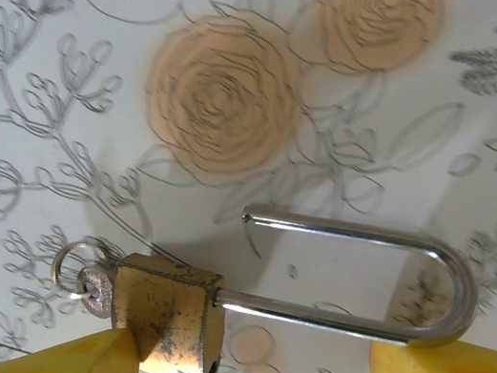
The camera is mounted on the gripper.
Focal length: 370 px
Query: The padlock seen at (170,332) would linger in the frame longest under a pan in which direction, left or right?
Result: Left
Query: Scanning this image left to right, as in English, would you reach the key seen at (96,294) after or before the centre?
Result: Before
